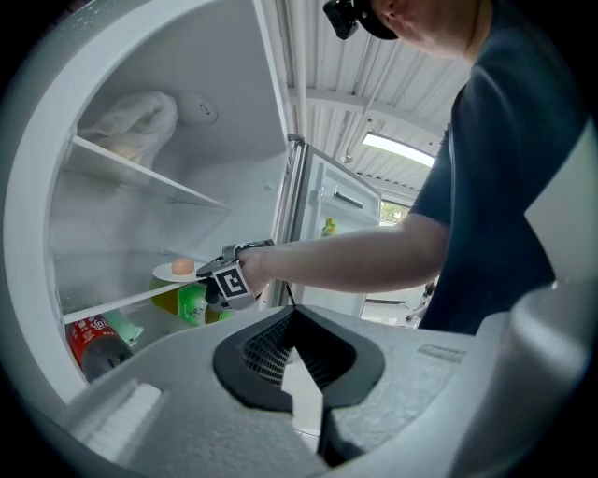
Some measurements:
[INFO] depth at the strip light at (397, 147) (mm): 1317
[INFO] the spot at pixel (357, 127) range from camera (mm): 1562
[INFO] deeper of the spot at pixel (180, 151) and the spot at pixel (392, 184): spot at pixel (392, 184)
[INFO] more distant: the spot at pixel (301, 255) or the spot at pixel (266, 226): spot at pixel (266, 226)
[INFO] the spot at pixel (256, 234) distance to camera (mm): 420
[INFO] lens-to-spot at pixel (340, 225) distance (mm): 497
